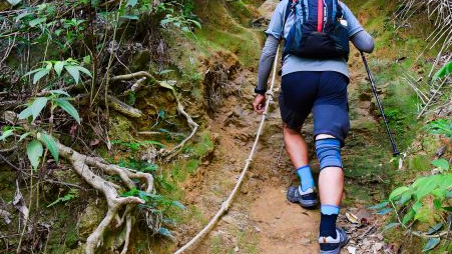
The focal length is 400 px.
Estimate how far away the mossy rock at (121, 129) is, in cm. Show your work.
Edges: (121, 115), (121, 141)
Physical size: about 19.5 cm
Size in pixels = 141 - 115 = 26 px
Depth = focal length * physical size / size in pixels = 400 * 19.5 / 26 = 300.0 cm
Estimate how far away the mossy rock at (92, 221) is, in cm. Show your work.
Edges: (103, 200), (78, 235)
Physical size: about 24.8 cm
Size in pixels = sqrt((103 - 78)^2 + (235 - 200)^2) = 43 px
Depth = focal length * physical size / size in pixels = 400 * 24.8 / 43 = 230.7 cm
